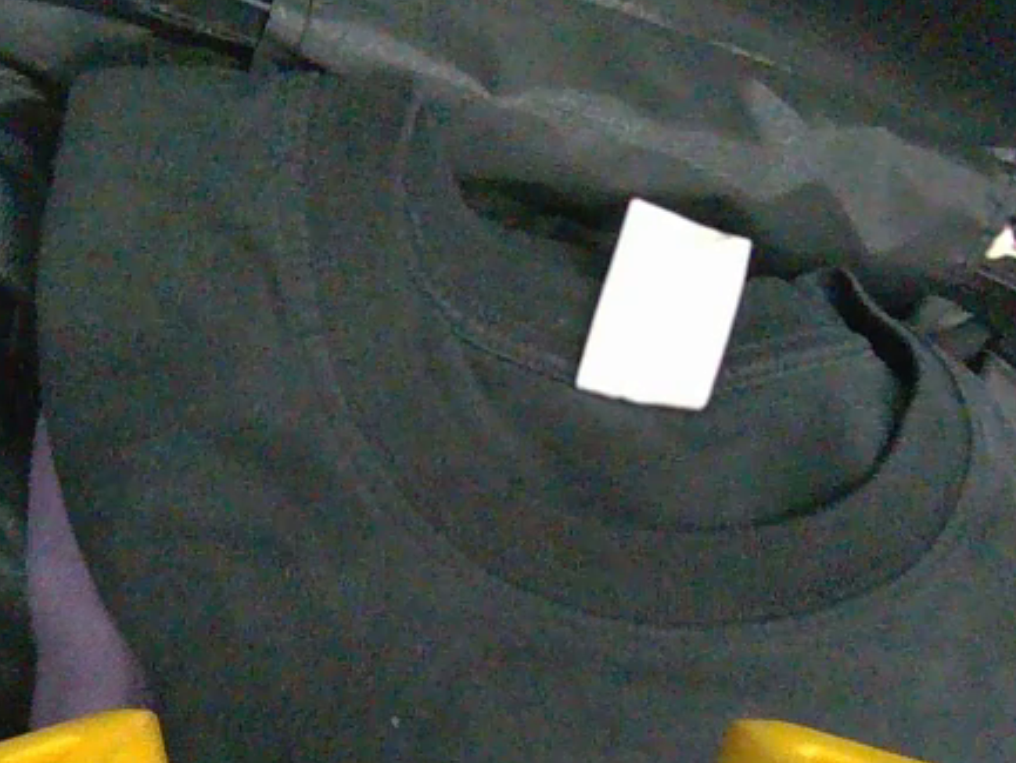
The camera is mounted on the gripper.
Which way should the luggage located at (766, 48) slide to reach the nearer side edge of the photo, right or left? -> right
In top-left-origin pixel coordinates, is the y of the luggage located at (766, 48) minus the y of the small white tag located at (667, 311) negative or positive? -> negative
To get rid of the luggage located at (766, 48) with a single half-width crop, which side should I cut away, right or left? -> right
